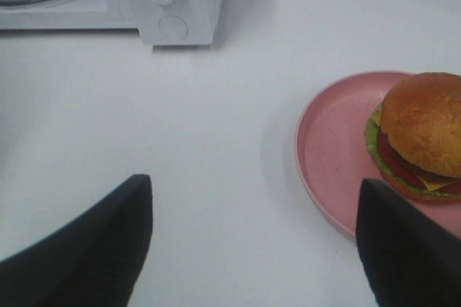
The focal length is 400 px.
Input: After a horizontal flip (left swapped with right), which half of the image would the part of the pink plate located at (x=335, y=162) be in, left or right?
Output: Left
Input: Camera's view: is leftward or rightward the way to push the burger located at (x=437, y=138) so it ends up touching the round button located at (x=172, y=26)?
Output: Leftward
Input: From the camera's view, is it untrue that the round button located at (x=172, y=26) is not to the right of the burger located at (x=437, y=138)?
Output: No
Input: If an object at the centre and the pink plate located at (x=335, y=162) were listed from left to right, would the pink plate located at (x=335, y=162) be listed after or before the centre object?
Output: After
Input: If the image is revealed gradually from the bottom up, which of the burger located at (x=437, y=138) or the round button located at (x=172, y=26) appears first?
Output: The burger
